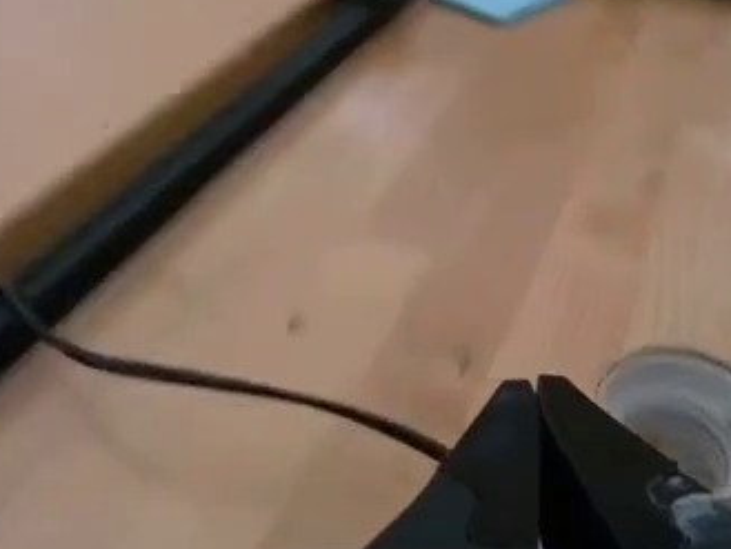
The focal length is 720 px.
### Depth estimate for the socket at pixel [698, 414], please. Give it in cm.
14.8 cm

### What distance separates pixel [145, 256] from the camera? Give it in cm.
33.1 cm

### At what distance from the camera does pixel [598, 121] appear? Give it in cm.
38.3 cm

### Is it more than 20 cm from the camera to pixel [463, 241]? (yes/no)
Yes

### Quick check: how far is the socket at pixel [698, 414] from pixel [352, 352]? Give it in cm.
14.8 cm

